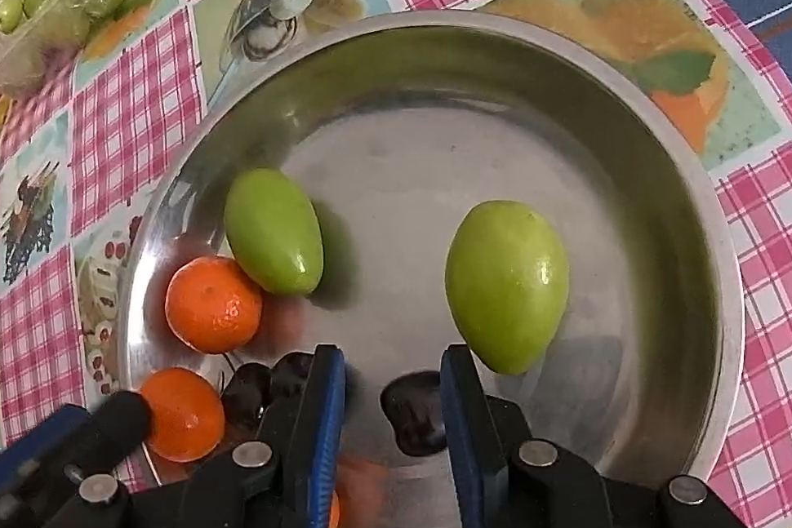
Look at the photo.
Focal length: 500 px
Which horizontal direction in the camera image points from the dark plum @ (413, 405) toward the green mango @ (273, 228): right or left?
left
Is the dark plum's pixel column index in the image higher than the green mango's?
yes
